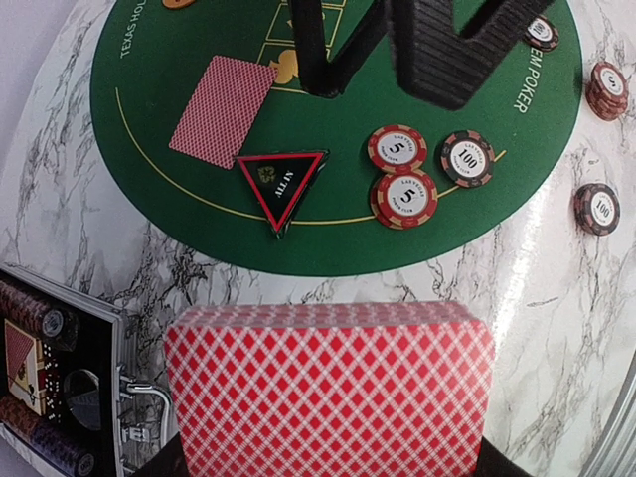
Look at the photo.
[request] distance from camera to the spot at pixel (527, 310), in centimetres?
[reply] 21.1 centimetres, roughly.
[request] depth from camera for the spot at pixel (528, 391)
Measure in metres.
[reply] About 0.208 metres.
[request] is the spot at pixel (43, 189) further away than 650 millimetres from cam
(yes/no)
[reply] no
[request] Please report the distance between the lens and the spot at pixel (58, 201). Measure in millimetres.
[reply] 261 millimetres or so.
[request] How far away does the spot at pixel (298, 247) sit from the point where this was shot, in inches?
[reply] Somewhere near 9.0 inches.
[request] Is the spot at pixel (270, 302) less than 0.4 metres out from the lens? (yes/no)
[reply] yes
